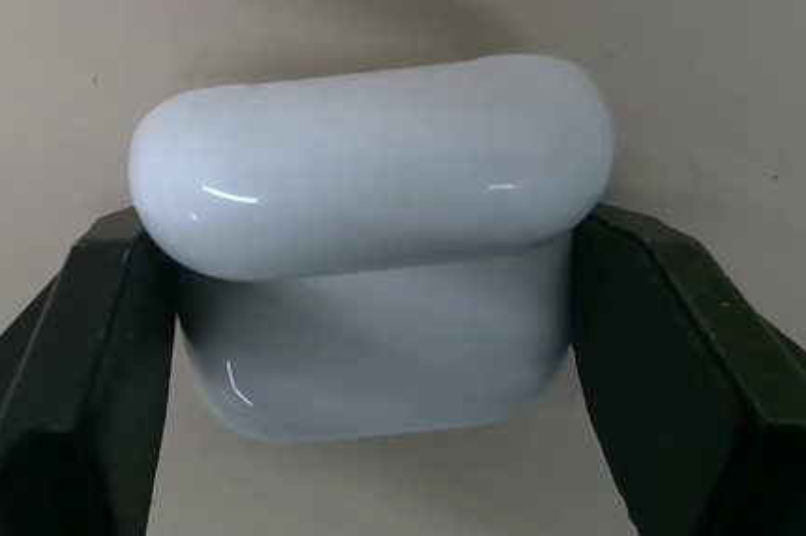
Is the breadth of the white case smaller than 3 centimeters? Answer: Nope
